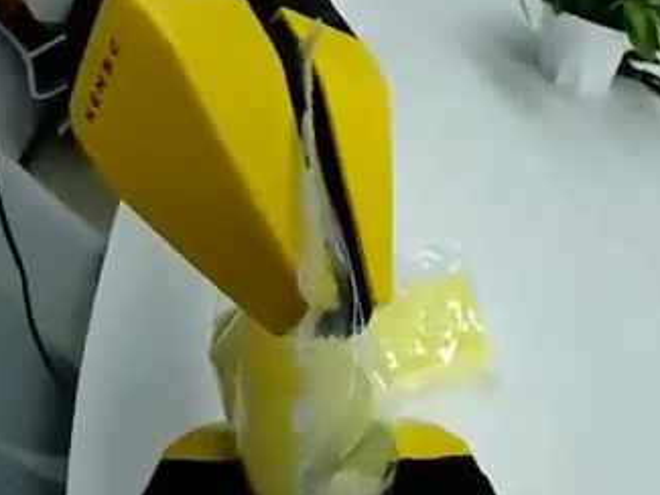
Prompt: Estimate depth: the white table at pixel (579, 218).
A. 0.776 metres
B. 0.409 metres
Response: B.

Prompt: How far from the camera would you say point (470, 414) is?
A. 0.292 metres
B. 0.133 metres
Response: A.

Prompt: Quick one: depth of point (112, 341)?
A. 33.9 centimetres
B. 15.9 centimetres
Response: A.

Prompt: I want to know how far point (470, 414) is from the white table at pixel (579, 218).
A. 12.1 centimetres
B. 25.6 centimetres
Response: B.

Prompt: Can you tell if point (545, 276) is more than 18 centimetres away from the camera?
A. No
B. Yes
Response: B.

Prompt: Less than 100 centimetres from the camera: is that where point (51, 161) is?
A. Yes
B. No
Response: B.

